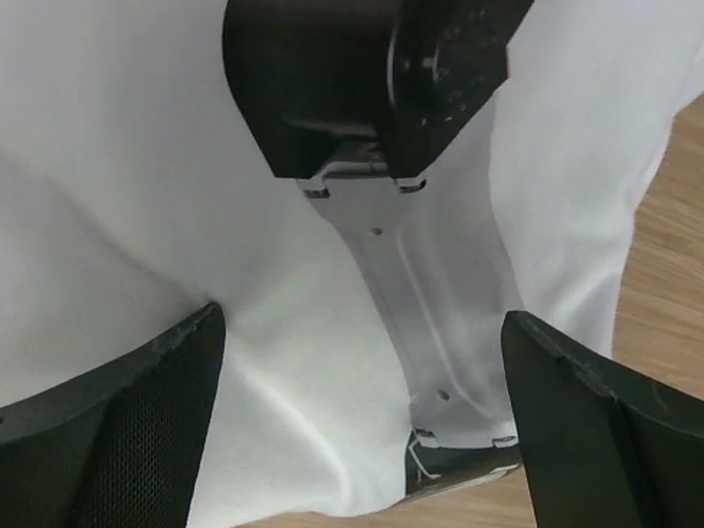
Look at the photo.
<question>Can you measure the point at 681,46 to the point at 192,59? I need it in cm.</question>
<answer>12.7cm</answer>
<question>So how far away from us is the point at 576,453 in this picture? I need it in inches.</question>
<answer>3.8in</answer>
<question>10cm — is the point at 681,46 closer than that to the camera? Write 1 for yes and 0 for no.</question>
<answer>0</answer>
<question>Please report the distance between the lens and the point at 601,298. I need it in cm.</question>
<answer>17.9cm</answer>
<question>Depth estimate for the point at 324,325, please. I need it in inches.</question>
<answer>6.5in</answer>
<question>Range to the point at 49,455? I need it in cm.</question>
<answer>7.0cm</answer>
